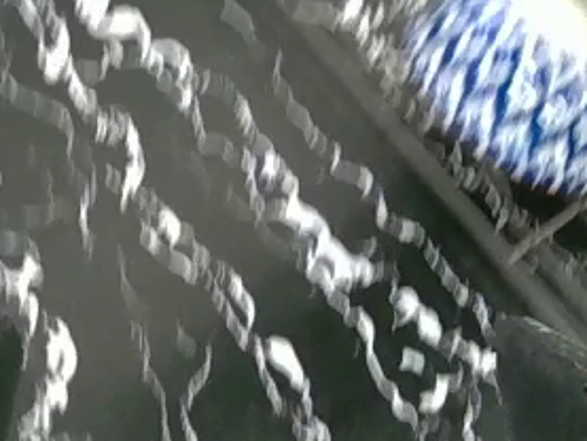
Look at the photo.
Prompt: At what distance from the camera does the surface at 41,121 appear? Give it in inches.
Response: 19.6 in.

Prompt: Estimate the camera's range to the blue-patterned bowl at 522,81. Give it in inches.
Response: 13.3 in.

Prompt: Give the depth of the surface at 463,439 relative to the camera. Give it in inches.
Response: 15.8 in.

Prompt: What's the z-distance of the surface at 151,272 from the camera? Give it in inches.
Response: 17.9 in.

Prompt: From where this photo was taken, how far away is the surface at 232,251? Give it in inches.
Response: 17.7 in.

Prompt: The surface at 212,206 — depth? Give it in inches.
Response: 18.1 in.

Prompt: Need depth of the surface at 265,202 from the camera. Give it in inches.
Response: 18.0 in.

